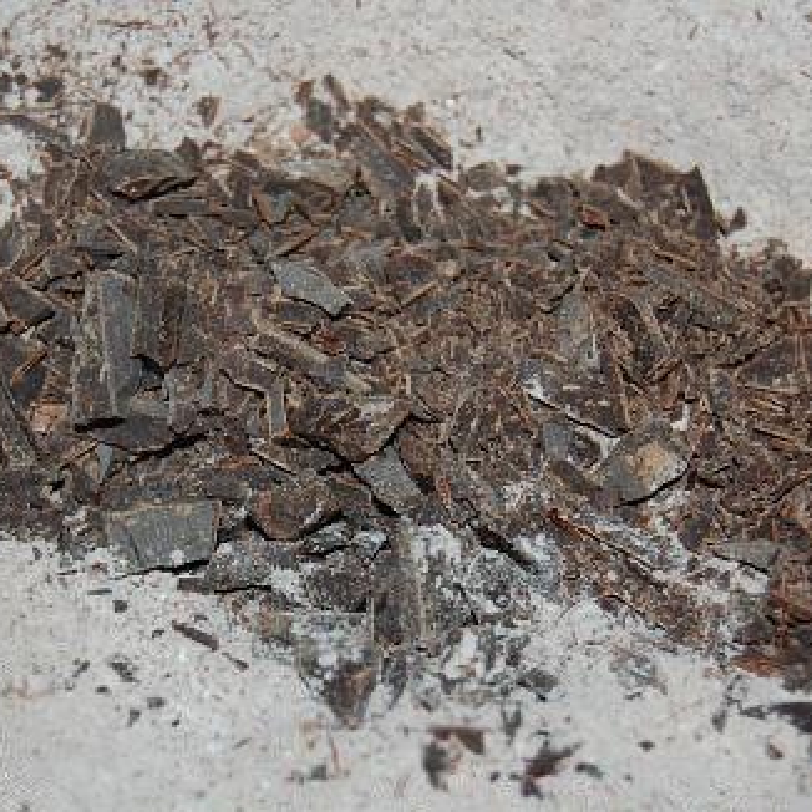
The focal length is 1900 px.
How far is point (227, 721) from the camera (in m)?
0.192
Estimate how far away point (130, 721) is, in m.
0.191
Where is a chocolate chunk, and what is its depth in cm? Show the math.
Pixel: (105, 349)
Edges: (98, 419), (113, 272)
Size in the image = sqrt((113 - 98)^2 + (419 - 272)^2) = 148 px
Actual size ≈ 1.6 cm
Depth = focal length * actual size / size in the image = 1900 * 1.6 / 148 = 20.5 cm
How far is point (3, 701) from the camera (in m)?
0.190
